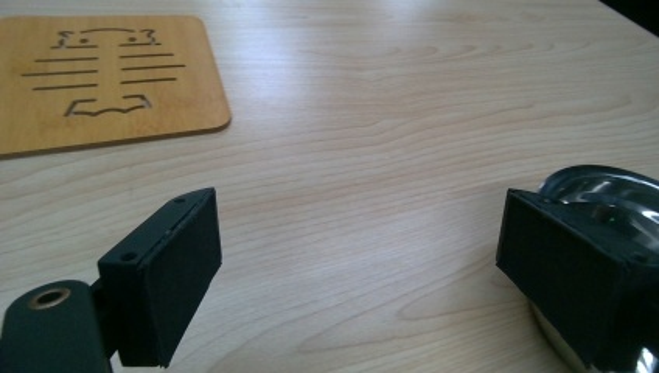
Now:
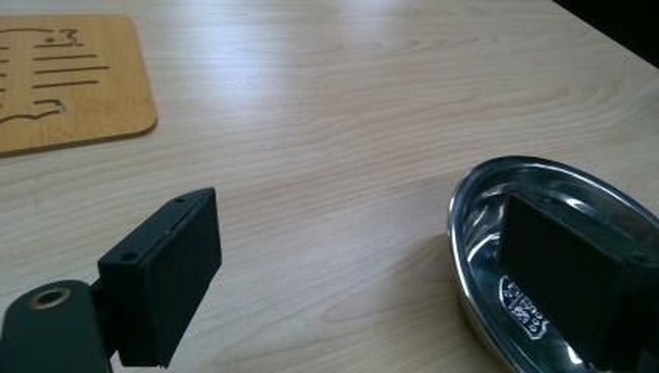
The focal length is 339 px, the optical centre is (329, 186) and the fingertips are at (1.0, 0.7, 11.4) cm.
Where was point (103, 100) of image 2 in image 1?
[182, 96]
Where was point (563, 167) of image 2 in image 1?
[639, 177]
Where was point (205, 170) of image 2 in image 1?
[278, 166]
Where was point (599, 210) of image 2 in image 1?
out of view
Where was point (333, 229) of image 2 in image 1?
[403, 229]
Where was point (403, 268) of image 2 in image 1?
[472, 271]
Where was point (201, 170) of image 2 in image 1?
[274, 166]
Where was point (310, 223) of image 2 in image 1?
[380, 222]
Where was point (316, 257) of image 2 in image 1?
[389, 255]
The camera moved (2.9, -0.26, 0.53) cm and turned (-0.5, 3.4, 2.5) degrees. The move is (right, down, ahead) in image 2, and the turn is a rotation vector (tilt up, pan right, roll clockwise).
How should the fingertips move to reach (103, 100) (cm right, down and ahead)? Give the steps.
Same point in image 1: (182, 96)
Lens distortion: small
Corrected for the turn = (182, 96) rotated by (0.5, -3.4, -2.5) degrees = (153, 97)
Parallax in x = 153 - 103 = 50 px
Pixels from centre = 153 - 329 = -176 px
Depth = (focal length * move right - pixels from centre * move ahead) / parallax = (339 * 2.9 - (-176) * 0.53) / 50 = (983.1 - (-93.28)) / 50 = 1076.38 / 50 = 21.5 cm
Right of the camera ≈ -14.5 cm
Down from the camera ≈ -5.6 cm
Offset = (right, down, depth) - fingertips = (-14.5, -5.6, 21.5) - (1.0, 0.7, 11.4) = (-15.5, -6.3, 10.1) cm
Between the fingers? no
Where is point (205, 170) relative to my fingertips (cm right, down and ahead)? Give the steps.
Same point in image 1: (278, 166)
Lens distortion: small
Corrected for the turn = (278, 166) rotated by (0.5, -3.4, -2.5) degrees = (256, 166)
Parallax in x = 256 - 205 = 51 px
Pixels from centre = 256 - 329 = -73 px
Depth = (focal length * move right - pixels from centre * move ahead) / parallax = (339 * 2.9 - (-73) * 0.53) / 51 = (983.1 - (-38.69)) / 51 = 1021.79 / 51 = 20.0 cm
Right of the camera = (x - centre x) * depth / focal length = (205 - 329) * 20.0 / 339 = -7.3 cm
Down from the camera = (y - centre y) * depth / focal length = (170 - 186) * 20.0 / 339 = -0.9 cm
Offset = (right, down, depth) - fingertips = (-7.3, -0.9, 20.0) - (1.0, 0.7, 11.4) = (-8.3, -1.6, 8.6) cm
Between the fingers? no
